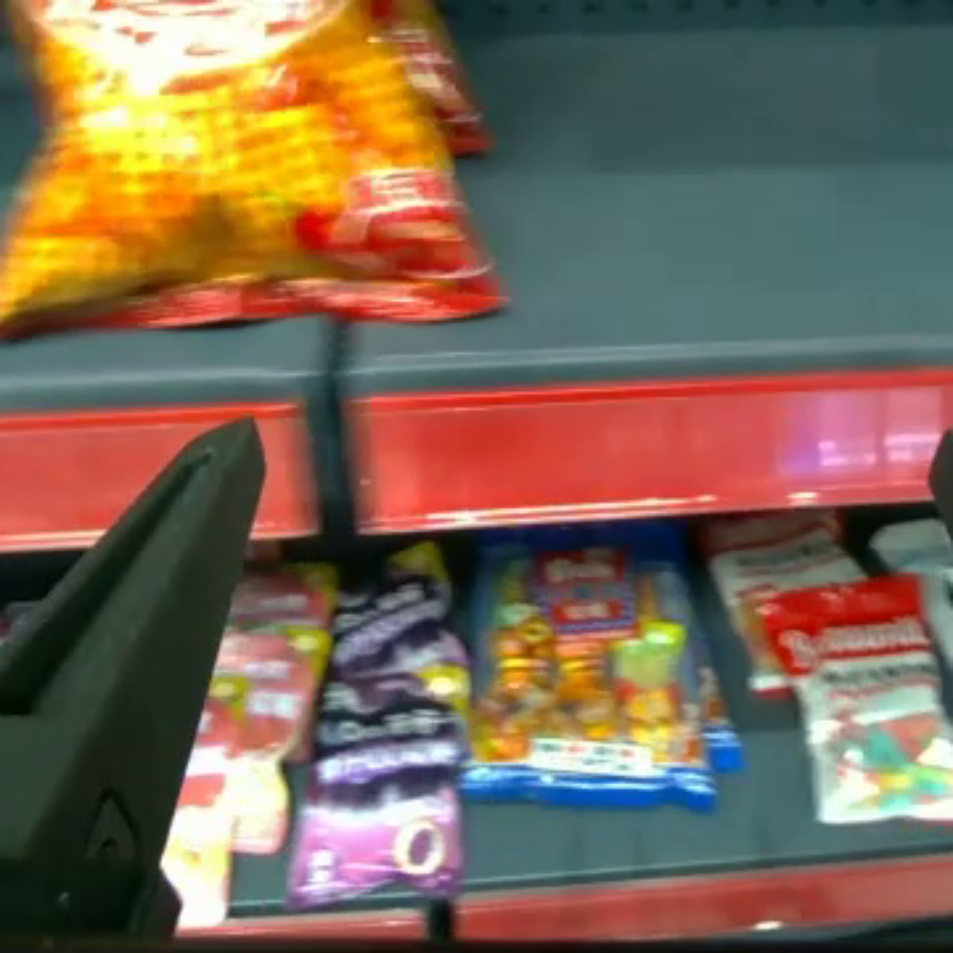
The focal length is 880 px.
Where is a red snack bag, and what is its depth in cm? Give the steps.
Location: (843, 631)
Edges: (842, 586), (912, 816)
Apparent size = √((912 - 842)² + (816 - 586)²) = 240 px
Real size ≈ 16.4 cm
Depth = focal length · real size / apparent size = 880 · 16.4 / 240 = 60.1 cm
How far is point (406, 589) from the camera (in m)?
0.667
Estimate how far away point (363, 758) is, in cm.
57.6
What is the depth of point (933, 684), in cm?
59.5
